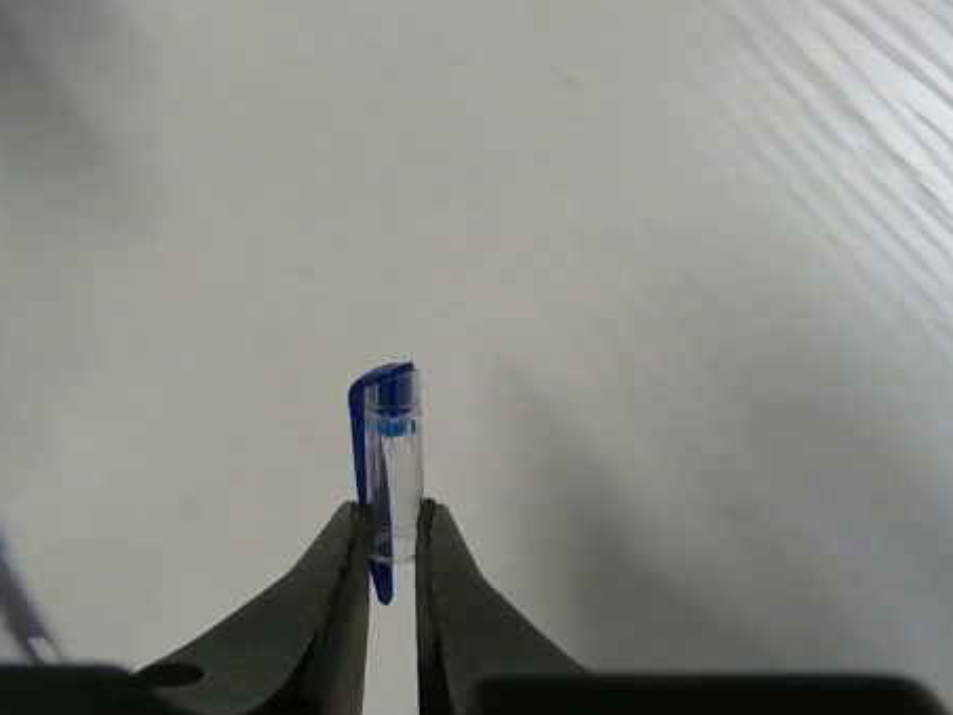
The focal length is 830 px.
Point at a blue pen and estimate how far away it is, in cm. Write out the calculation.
Position in the image: (382, 399)
Edges: (357, 486), (422, 481)
Size in pixels = √((422 - 357)² + (486 - 481)²) = 65 px
Real size ≈ 1.1 cm
Depth = focal length × real size / size in pixels = 830 × 1.1 / 65 = 14.0 cm
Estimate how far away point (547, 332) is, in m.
0.24
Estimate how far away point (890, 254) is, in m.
0.20
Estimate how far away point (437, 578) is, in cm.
10.6
